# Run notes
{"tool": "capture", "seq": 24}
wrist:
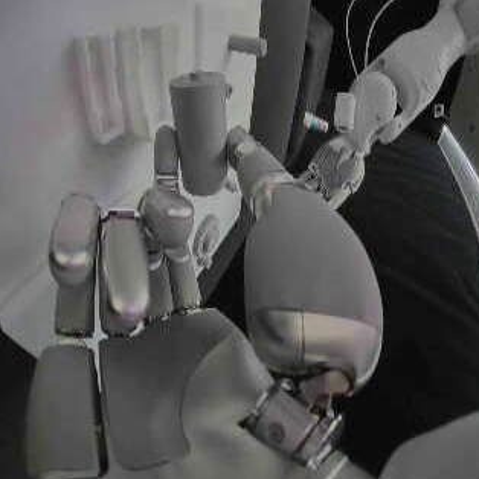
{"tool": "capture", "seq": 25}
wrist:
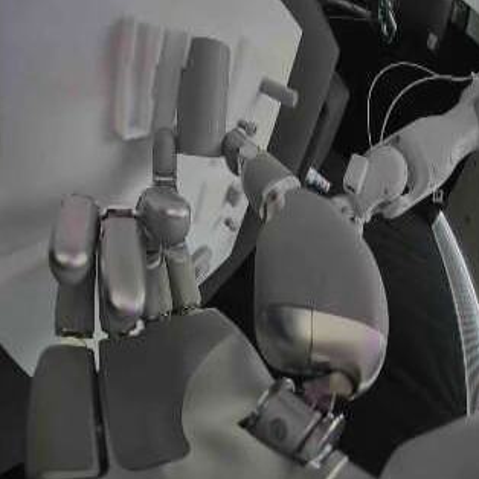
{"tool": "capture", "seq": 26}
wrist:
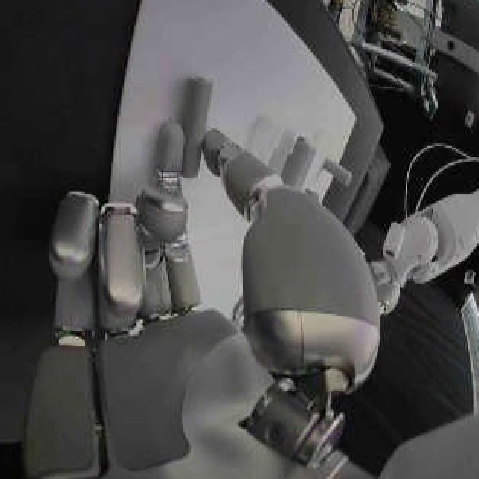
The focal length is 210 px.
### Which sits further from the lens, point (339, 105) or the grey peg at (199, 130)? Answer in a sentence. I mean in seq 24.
Between the grey peg at (199, 130) and point (339, 105), the one lying at greater depth is point (339, 105).

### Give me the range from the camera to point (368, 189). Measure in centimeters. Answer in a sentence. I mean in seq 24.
From the lens, point (368, 189) is about 123.2 centimeters away.

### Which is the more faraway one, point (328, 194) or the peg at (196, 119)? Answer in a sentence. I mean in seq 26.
Between point (328, 194) and the peg at (196, 119), the more distant from the lens is point (328, 194).

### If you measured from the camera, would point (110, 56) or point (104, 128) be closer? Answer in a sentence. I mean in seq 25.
Looking at point (110, 56) and point (104, 128), the camera sits closer to point (110, 56).

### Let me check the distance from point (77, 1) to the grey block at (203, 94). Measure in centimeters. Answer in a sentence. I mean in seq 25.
The grey block at (203, 94) lies at a distance from point (77, 1) of about 8.2 centimeters.

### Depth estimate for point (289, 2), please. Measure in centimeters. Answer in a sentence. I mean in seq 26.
Point (289, 2) sits 11.6 centimeters from the camera.

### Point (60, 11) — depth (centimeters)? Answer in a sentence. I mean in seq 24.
Measured from the camera, point (60, 11) is 4.8 centimeters away.

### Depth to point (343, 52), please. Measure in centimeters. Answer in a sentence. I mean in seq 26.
Relative to the camera, point (343, 52) sits at a depth of 20.7 centimeters.

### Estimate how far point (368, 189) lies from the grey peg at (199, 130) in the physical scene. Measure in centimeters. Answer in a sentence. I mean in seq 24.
The segment joining the grey peg at (199, 130) and point (368, 189) has a length of 145.4 centimeters.

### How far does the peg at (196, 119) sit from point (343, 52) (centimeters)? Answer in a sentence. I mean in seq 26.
In the real scene, point (343, 52) and the peg at (196, 119) are separated by 23.9 centimeters, point to point.

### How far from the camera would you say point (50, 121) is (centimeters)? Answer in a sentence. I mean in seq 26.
The image puts point (50, 121) at a depth of 6.5 centimeters.

